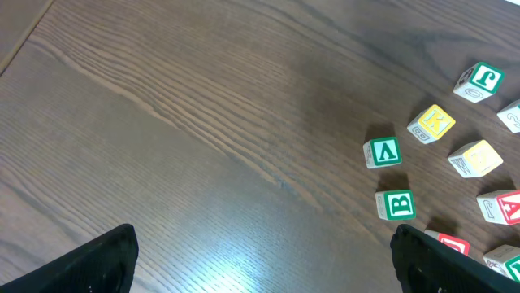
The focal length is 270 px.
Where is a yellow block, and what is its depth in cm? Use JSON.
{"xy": [435, 121], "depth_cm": 29.2}
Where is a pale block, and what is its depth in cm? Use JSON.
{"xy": [475, 159], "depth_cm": 28.1}
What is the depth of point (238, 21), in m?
0.375
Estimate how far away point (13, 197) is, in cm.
36.6
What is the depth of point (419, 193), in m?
0.309
